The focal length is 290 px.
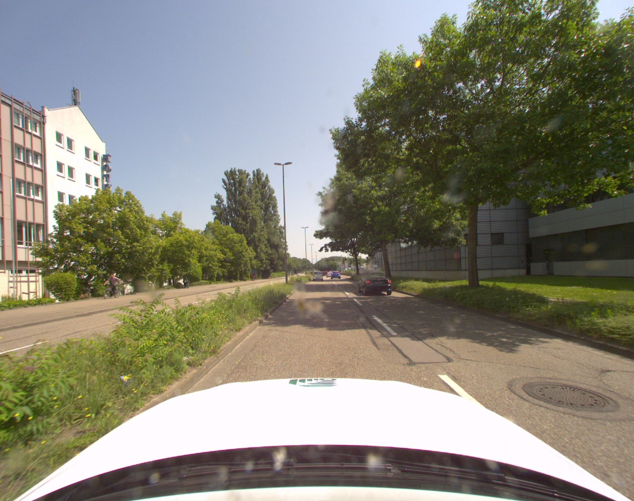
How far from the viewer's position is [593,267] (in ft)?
68.5

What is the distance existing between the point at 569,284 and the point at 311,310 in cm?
1517

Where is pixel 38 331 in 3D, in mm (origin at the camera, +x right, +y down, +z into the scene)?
(-9264, 2656, 9276)

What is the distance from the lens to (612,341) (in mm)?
5562

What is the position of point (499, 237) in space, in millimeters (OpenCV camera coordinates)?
(18526, -1263, 30416)

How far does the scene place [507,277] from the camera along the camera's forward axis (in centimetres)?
2763

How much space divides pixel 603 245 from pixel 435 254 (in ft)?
47.8

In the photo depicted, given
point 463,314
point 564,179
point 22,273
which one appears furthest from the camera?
point 22,273

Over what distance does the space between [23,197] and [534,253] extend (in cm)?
4502

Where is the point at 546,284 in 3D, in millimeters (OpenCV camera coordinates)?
(13691, 2055, 17815)

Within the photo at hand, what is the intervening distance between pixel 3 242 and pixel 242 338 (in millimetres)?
28384

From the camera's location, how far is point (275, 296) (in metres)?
13.4

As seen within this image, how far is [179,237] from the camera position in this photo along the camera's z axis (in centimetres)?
3213

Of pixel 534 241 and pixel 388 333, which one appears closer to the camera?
pixel 388 333

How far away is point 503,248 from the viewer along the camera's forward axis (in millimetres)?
27758

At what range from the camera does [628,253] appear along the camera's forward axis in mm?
18919

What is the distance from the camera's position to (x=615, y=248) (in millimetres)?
19689

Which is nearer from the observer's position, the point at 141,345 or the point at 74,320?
the point at 141,345

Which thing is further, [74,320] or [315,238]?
[315,238]

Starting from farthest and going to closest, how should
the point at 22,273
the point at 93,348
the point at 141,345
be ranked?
the point at 22,273, the point at 141,345, the point at 93,348

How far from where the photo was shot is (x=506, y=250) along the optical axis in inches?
1092

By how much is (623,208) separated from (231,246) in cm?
4596

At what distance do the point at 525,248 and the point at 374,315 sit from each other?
24570 millimetres
